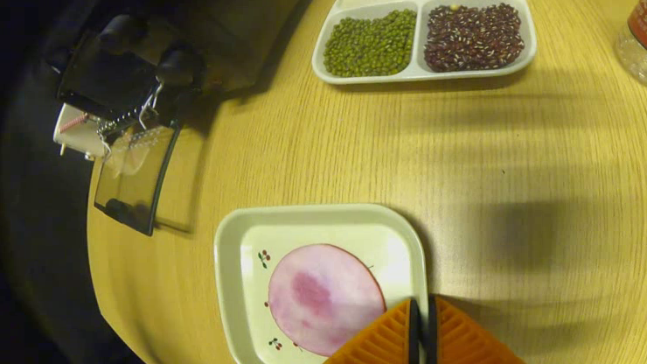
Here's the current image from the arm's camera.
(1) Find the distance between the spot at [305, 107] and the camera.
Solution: From where the picture was taken, the spot at [305, 107] is about 0.205 m away.
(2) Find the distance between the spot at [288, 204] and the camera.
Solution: From where the picture was taken, the spot at [288, 204] is about 0.191 m away.
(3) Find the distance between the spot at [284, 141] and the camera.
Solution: From where the picture was taken, the spot at [284, 141] is about 0.207 m away.
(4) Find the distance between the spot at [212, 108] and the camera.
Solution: From where the picture was taken, the spot at [212, 108] is about 0.278 m away.
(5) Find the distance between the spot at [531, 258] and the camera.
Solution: From where the picture was taken, the spot at [531, 258] is about 0.107 m away.
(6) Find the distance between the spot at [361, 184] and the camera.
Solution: From where the picture was taken, the spot at [361, 184] is about 0.166 m away.
